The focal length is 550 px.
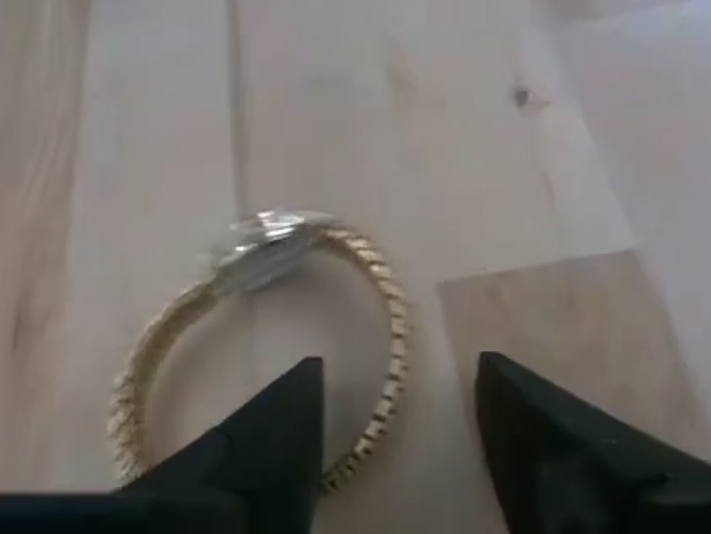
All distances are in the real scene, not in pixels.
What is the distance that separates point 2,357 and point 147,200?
0.049m

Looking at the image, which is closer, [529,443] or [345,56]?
[529,443]

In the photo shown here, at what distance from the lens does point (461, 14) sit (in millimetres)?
161

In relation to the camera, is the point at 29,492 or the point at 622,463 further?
the point at 29,492

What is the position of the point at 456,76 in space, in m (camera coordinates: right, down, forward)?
(0.028, -0.052, 0.150)

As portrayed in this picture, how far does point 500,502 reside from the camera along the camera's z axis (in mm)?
92

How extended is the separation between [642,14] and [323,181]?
104 mm

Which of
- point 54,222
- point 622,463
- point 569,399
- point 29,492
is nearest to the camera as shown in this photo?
point 622,463

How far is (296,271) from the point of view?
125 millimetres

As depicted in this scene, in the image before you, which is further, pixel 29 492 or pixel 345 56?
pixel 345 56

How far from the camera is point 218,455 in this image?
0.064 meters

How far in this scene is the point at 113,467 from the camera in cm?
10.9

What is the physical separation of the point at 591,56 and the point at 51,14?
0.166 meters

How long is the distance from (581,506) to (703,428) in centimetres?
5.4

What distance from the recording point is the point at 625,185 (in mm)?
130

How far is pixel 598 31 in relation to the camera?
0.505 feet

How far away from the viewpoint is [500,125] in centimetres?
14.1

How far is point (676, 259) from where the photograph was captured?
0.395 feet

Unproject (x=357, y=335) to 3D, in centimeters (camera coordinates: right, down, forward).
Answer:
(0.0, 1.5, 11.7)

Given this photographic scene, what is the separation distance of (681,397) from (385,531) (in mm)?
63

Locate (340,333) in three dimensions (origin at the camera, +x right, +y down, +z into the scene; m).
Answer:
(-0.003, 0.014, 0.118)

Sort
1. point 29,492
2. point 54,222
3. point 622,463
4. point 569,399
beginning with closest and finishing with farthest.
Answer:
point 622,463, point 569,399, point 29,492, point 54,222
